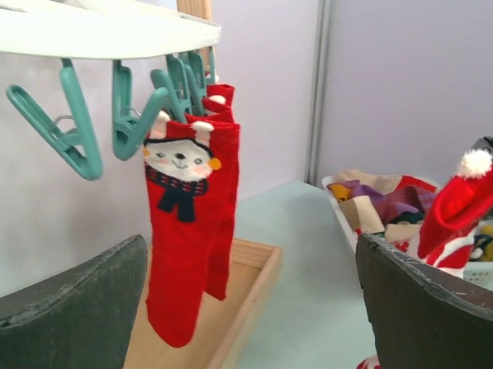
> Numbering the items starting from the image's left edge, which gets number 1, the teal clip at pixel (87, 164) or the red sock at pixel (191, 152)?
the teal clip
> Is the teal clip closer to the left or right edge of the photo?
left
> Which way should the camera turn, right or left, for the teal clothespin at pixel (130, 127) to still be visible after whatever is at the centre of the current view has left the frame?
left
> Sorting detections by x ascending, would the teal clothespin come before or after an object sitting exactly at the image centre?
before
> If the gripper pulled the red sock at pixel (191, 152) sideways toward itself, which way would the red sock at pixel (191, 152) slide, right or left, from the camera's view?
right
